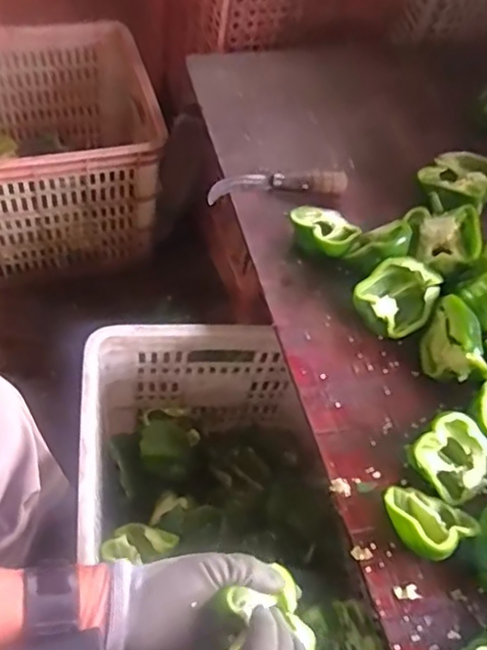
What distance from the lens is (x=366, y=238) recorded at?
2.573 ft

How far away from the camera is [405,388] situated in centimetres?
68.8

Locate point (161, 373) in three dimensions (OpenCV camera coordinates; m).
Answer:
(-0.120, 0.072, 0.852)

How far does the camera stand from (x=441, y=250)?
0.787 metres

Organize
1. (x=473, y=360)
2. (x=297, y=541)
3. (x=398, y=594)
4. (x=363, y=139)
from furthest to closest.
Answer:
(x=363, y=139) → (x=297, y=541) → (x=473, y=360) → (x=398, y=594)

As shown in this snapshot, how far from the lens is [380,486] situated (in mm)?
604

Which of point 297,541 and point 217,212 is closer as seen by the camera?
point 297,541

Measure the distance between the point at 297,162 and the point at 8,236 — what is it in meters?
0.582

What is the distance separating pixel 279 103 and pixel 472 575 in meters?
0.751

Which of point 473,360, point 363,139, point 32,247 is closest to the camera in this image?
point 473,360

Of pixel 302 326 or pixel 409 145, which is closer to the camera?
pixel 302 326

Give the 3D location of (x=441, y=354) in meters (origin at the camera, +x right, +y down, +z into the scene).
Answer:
(0.219, 0.036, 0.693)

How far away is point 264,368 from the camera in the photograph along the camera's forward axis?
2.851 feet

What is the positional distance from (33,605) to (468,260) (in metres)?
0.620

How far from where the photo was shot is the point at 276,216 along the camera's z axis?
83.0 cm

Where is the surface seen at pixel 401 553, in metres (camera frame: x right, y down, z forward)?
(0.150, 0.219, 0.570)

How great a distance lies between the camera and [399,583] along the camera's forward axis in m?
0.551

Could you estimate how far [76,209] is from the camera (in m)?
1.114

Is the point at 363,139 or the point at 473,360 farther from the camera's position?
the point at 363,139

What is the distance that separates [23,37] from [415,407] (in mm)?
1260

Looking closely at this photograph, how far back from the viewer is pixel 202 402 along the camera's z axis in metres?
0.942

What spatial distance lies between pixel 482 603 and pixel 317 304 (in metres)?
0.368

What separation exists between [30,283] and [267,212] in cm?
64.3
